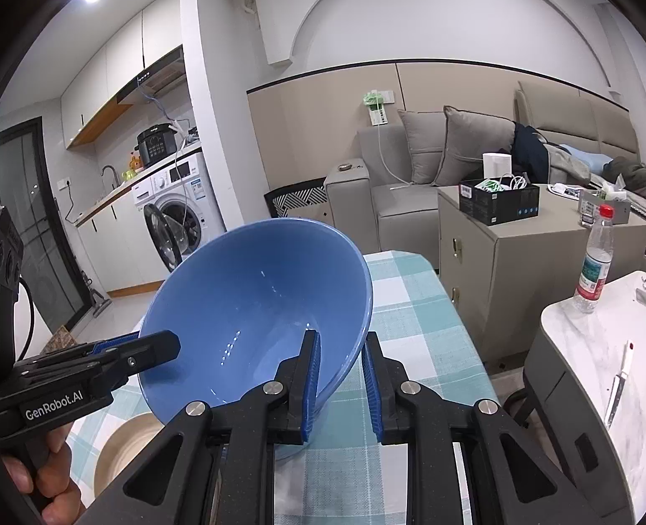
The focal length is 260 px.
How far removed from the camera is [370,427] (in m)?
0.220

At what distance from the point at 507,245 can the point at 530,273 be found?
106mm

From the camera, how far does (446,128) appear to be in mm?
1000

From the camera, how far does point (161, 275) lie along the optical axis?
1730mm

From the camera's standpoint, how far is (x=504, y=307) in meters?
0.468

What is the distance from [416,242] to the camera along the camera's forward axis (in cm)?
105.3

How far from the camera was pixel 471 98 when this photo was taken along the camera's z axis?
4.204ft

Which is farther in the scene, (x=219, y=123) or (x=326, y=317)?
(x=219, y=123)

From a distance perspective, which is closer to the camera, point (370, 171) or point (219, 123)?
point (219, 123)

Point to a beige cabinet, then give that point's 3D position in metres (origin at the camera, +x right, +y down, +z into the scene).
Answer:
[515, 272], at (0.400, 0.015, 0.424)

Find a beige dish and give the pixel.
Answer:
(122,446)

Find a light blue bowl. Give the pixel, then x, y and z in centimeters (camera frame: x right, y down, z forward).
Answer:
[253, 313], at (-6.0, 4.3, 21.0)

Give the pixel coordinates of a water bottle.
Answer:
(596, 259)

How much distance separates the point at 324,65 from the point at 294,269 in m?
1.790

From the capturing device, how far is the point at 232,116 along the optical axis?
4.255 feet

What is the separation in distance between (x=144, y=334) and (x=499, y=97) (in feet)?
7.013

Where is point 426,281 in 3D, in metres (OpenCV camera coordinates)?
(0.177, 0.032, 0.415)

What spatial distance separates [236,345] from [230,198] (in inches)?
50.16

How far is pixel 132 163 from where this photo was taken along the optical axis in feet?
5.359

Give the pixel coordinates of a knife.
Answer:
(619, 384)

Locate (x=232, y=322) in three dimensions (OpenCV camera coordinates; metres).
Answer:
(-0.078, 0.050, 0.205)

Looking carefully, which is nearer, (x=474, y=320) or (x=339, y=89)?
(x=474, y=320)

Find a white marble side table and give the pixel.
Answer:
(598, 342)
